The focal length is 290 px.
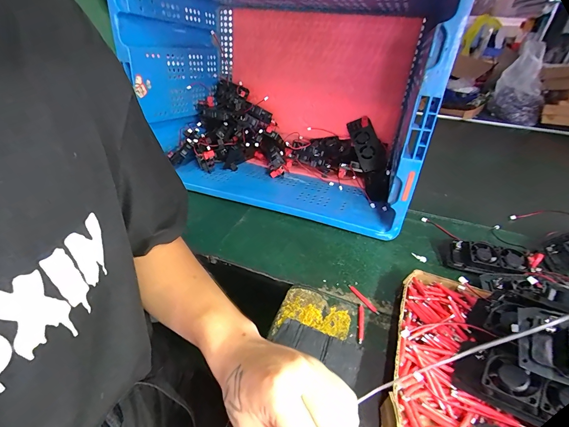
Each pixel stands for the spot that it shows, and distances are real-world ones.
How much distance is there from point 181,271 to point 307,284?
0.626 feet

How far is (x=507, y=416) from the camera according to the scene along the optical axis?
0.268m

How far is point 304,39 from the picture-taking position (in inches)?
27.35

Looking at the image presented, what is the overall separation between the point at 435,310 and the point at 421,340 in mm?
49

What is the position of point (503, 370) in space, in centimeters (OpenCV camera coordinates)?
(20.5, 14.7, 27.2)

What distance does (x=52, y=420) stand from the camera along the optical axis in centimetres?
19.1

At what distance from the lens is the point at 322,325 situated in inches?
15.14

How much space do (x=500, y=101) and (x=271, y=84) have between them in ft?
3.017

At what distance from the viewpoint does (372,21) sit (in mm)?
621

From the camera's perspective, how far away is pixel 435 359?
1.047 ft

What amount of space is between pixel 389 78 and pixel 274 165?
1.033 ft

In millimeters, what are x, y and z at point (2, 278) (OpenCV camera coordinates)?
(-148, 34, 150)

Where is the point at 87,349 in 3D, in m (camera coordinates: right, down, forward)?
(-0.142, 0.098, 0.207)

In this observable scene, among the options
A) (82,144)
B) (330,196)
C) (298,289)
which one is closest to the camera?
(82,144)

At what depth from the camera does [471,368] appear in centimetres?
30.4

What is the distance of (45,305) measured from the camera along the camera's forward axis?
0.170 metres

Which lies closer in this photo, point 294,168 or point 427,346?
point 427,346

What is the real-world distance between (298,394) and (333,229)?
36.3 cm

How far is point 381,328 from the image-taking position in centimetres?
38.6

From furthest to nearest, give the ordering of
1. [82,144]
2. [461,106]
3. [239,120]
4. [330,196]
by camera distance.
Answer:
1. [461,106]
2. [239,120]
3. [330,196]
4. [82,144]

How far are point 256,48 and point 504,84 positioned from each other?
1.008m

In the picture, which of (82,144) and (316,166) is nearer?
(82,144)
